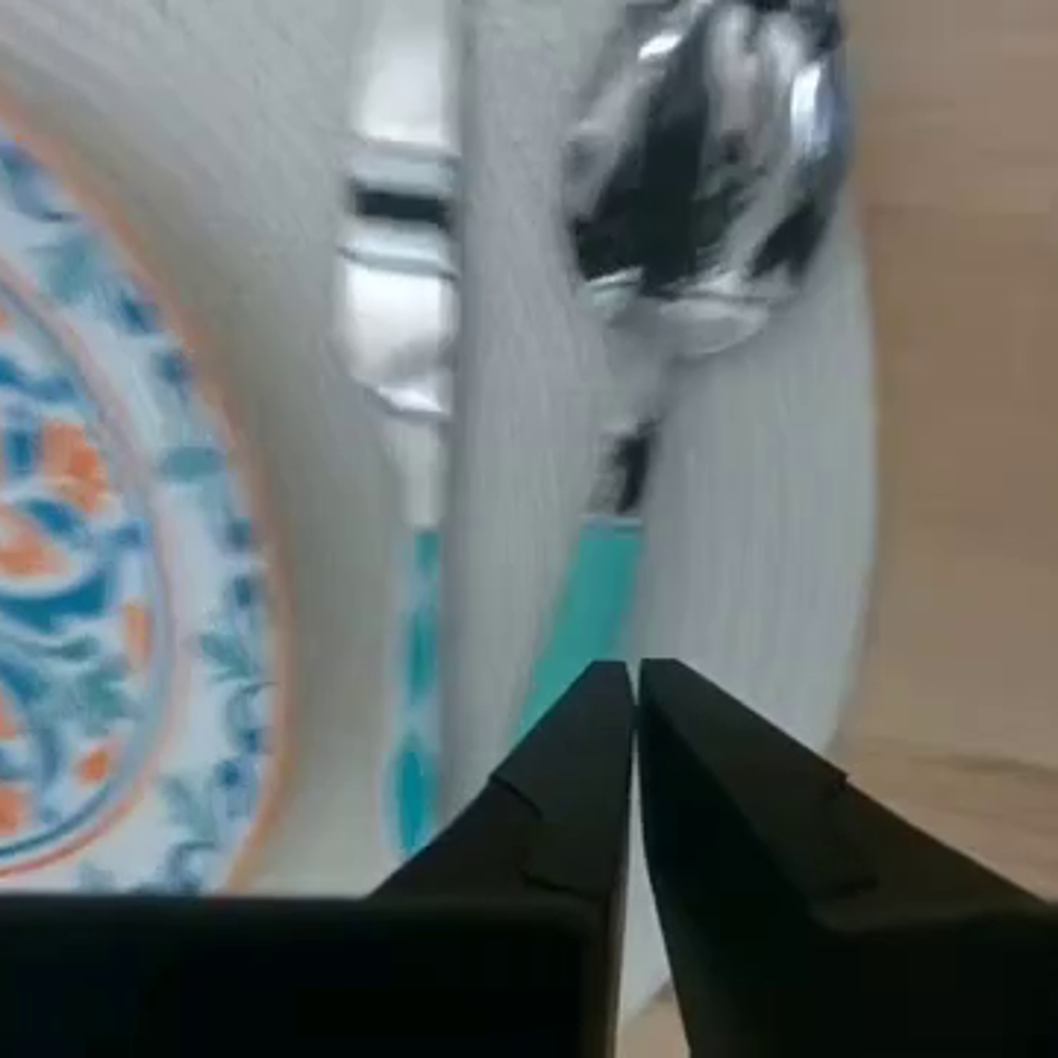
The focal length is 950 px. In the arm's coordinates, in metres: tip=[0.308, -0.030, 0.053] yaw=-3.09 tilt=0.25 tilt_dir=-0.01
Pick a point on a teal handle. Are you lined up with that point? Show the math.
Teal handle: at (601, 583)
Going straight down, the gripper lands at: (678, 541)
Gap right in the picture ~ -0.011 m
Gap up in the picture ~ -0.005 m
Picture right, in the arm's axes = (cos(yaw), sin(yaw)) = (cos(-3.09), sin(-3.09)) = (-0.999, -0.052)
Picture up, in the arm's axes = (-sin(yaw), cos(yaw)) = (0.052, -0.999)
Move = gap right * picture right + gap up * picture up = -0.011 * (-0.999, -0.052) + (-0.005) * (0.052, -0.999) = (0.011, 0.006) m
New position = tip + move = (0.308, -0.030) + (0.011, 0.006) = (0.319, -0.024) m
Distance to move = sqrt(0.011**2 + 0.006**2) = 0.013 m
Lined up (within 0.02 m)? 0.013 < 0.02, so yes
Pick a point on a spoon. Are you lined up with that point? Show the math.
Spoon: at (712, 133)
Going straight down, the gripper lands at: (678, 541)
Gap right in the picture ~ 0.002 m
Gap up in the picture ~ 0.063 m
Picture right, in the arm's axes = (cos(yaw), sin(yaw)) = (cos(-3.09), sin(-3.09)) = (-0.999, -0.052)
Picture up, in the arm's axes = (-sin(yaw), cos(yaw)) = (0.052, -0.999)
Move = gap right * picture right + gap up * picture up = 0.002 * (-0.999, -0.052) + 0.063 * (0.052, -0.999) = (0.001, -0.063) m
New position = tip + move = (0.308, -0.030) + (0.001, -0.063) = (0.309, -0.093) m
Distance to move = sqrt(0.001**2 + (-0.063)**2) = 0.063 m
Lined up (within 0.02 m)? 0.063 >= 0.02, so no
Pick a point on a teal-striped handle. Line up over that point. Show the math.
Teal-striped handle: at (418, 747)
Going straight down, the gripper lands at: (678, 541)
Gap right in the picture ~ -0.043 m
Gap up in the picture ~ -0.040 m
Picture right, in the arm's axes = (cos(yaw), sin(yaw)) = (cos(-3.09), sin(-3.09)) = (-0.999, -0.052)
Picture up, in the arm's axes = (-sin(yaw), cos(yaw)) = (0.052, -0.999)
Move = gap right * picture right + gap up * picture up = -0.043 * (-0.999, -0.052) + (-0.040) * (0.052, -0.999) = (0.041, 0.042) m
New position = tip + move = (0.308, -0.030) + (0.041, 0.042) = (0.349, 0.012) m
Distance to move = sqrt(0.041**2 + 0.042**2) = 0.059 m
Already lined up (within 0.02 m)? 0.059 >= 0.02, so no
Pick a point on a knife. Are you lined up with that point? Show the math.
Knife: at (398, 283)
Going straight down, the gripper lands at: (678, 541)
Gap right in the picture ~ -0.046 m
Gap up in the picture ~ 0.041 m
Picture right, in the arm's axes = (cos(yaw), sin(yaw)) = (cos(-3.09), sin(-3.09)) = (-0.999, -0.052)
Picture up, in the arm's axes = (-sin(yaw), cos(yaw)) = (0.052, -0.999)
Move = gap right * picture right + gap up * picture up = -0.046 * (-0.999, -0.052) + 0.041 * (0.052, -0.999) = (0.048, -0.039) m
New position = tip + move = (0.308, -0.030) + (0.048, -0.039) = (0.356, -0.069) m
Distance to move = sqrt(0.048**2 + (-0.039)**2) = 0.062 m
Lined up (within 0.02 m)? 0.062 >= 0.02, so no
